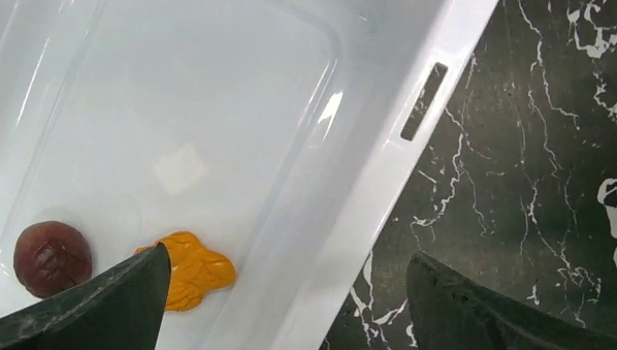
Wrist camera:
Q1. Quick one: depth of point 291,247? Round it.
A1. 35 centimeters

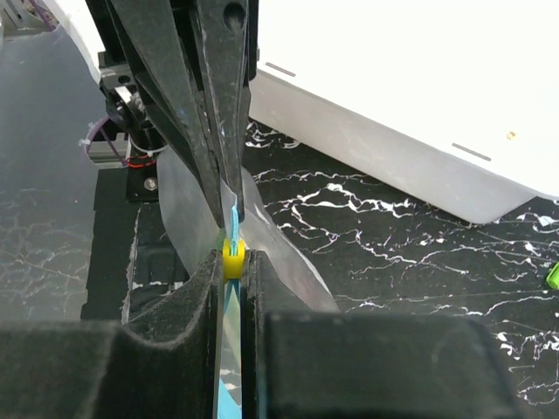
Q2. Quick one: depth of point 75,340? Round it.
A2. 3 centimeters

